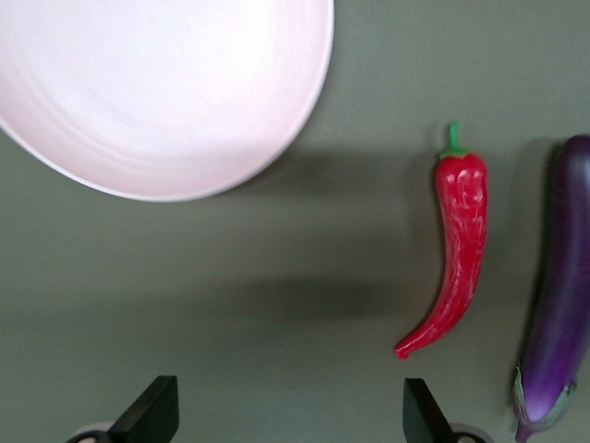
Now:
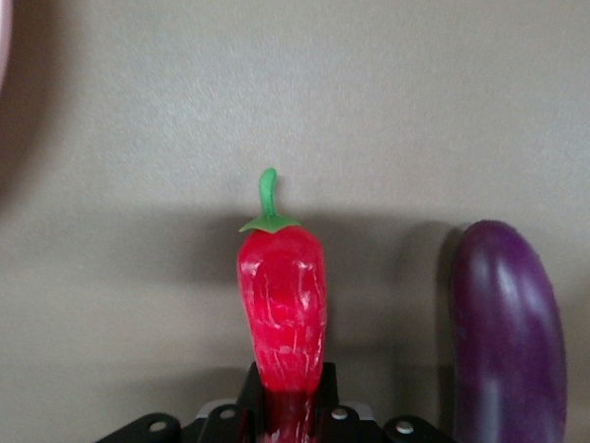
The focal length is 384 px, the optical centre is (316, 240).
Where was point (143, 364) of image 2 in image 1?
[369, 239]
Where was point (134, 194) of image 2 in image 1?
[366, 138]
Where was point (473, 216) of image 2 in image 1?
[566, 133]
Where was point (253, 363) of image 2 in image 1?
[433, 234]
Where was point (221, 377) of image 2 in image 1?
[413, 244]
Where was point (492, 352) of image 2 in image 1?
[580, 213]
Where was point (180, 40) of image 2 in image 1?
[392, 41]
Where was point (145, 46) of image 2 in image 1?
[373, 48]
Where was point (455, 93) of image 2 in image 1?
[559, 55]
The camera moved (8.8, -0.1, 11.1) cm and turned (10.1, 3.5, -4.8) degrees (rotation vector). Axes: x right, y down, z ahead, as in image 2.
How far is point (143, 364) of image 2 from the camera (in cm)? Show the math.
In image 1: (369, 239)
Lens distortion: small
With the camera's turn undone = (369, 239) rotated by (-10.1, -3.5, 4.8) degrees = (343, 311)
Parallax in x = 343 - 143 = 200 px
Pixels from centre = 343 - 316 = 27 px
Depth = (focal length * move right - pixels from centre * move ahead) / parallax = (384 * 8.8 - 27 * 11.1) / 200 = (3379.2 - 299.7) / 200 = 3079.5 / 200 = 15.4 cm
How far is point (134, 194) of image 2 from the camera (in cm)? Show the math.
In image 1: (366, 138)
Lens distortion: small
With the camera's turn undone = (366, 138) rotated by (-10.1, -3.5, 4.8) degrees = (346, 212)
Parallax in x = 346 - 134 = 212 px
Pixels from centre = 346 - 316 = 30 px
Depth = (focal length * move right - pixels from centre * move ahead) / parallax = (384 * 8.8 - 30 * 11.1) / 212 = (3379.2 - 333) / 212 = 3046.2 / 212 = 14.4 cm
